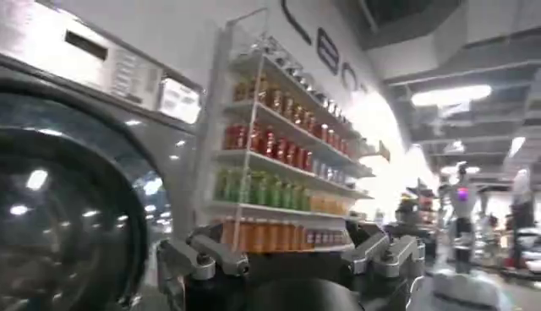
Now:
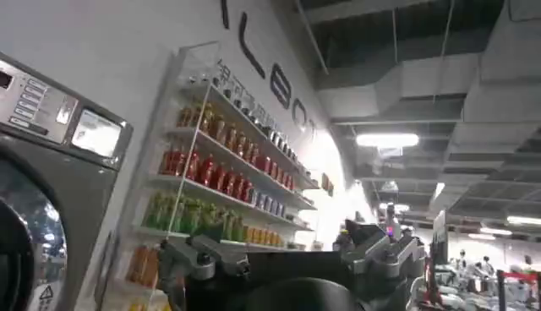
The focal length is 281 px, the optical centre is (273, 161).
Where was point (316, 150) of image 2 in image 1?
[369, 115]
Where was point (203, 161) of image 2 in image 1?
[263, 134]
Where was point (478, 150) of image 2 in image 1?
out of view
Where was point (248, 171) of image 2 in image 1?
[306, 141]
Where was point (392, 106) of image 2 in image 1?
[454, 56]
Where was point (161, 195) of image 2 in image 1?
[227, 170]
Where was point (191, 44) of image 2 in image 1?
[239, 16]
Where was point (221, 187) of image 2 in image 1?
[283, 157]
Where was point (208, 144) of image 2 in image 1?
[267, 115]
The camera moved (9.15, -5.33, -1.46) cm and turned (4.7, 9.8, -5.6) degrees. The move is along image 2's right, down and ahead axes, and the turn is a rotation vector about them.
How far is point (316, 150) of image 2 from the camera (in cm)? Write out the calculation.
Match in image 1: (369, 115)
Lens distortion: small
Without the rotation = (369, 115) rotated by (-4.7, -9.8, 5.6) degrees = (320, 147)
Parallax in x = 320 - 316 = 4 px, too small to triangulate
Depth ≈ 488.1 cm
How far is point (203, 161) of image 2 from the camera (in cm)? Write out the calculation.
Match in image 1: (263, 134)
Lens distortion: small
Without the rotation = (263, 134) rotated by (-4.7, -9.8, 5.6) degrees = (216, 154)
Parallax in x = 216 - 203 = 13 px
Pixels from centre = 216 - 273 = -57 px
Depth = (focal length × move right - pixels from centre × move ahead) / parallax = (281 × 9.15 - (-57) × (-1.46)) / 13 = (2571.15 - 83.22) / 13 = 2487.93 / 13 = 191.4 cm
